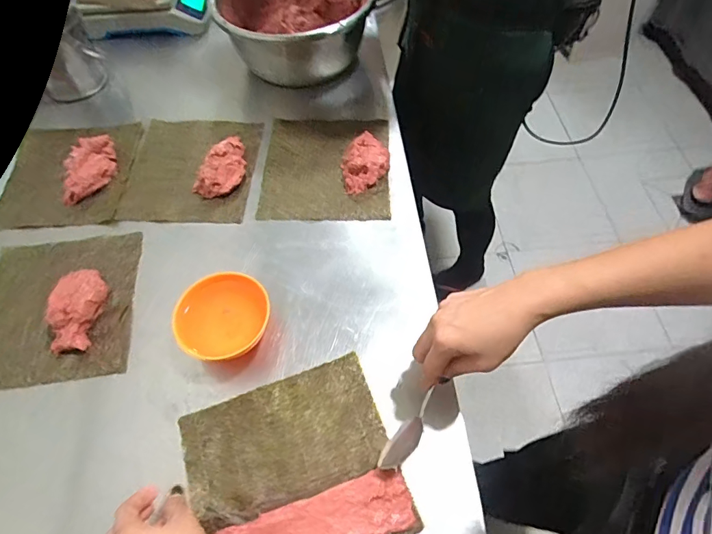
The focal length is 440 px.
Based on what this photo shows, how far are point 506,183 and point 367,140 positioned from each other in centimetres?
125.3

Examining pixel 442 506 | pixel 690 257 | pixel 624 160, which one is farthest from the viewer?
pixel 624 160

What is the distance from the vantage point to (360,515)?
0.41 metres

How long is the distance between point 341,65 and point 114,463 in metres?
0.65

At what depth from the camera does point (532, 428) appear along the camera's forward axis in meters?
1.16

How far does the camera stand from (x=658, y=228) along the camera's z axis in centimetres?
173.2

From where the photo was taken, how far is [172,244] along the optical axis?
1.936 ft

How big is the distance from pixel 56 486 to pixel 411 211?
19.96 inches

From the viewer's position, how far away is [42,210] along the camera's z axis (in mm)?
645

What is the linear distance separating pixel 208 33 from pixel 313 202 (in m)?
0.49

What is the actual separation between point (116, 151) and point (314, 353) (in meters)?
0.46

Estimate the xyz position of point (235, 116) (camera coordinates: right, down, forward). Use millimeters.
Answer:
(-253, -316, 926)

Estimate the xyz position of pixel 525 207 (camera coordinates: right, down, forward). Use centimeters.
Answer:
(67.4, -23.8, 176.2)

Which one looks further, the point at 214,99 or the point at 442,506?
the point at 214,99

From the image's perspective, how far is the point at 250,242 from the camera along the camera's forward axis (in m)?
0.59

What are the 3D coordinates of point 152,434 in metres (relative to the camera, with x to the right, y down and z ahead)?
(-0.216, 0.178, 0.471)

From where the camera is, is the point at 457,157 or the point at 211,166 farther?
the point at 457,157

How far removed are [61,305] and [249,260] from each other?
217 mm

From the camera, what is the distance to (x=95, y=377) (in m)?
0.50

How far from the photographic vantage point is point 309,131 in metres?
0.70

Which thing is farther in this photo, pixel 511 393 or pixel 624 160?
pixel 624 160

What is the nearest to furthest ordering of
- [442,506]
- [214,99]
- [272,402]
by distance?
[442,506], [272,402], [214,99]

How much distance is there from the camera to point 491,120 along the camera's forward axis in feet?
3.29
